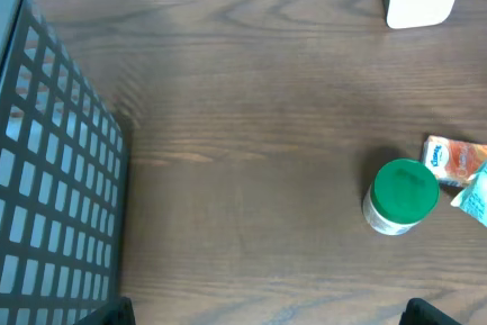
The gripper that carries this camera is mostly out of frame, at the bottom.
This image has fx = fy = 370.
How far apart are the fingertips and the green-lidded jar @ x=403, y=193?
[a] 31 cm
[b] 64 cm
a

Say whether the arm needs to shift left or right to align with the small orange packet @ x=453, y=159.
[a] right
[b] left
a

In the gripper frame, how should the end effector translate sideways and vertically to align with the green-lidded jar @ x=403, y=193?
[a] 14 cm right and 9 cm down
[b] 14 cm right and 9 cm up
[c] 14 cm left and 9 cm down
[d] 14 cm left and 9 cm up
a

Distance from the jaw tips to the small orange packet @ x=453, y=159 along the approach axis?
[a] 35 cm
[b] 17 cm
a

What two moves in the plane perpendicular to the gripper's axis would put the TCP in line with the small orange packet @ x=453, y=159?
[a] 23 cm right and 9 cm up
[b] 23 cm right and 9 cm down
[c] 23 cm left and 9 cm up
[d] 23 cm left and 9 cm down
b

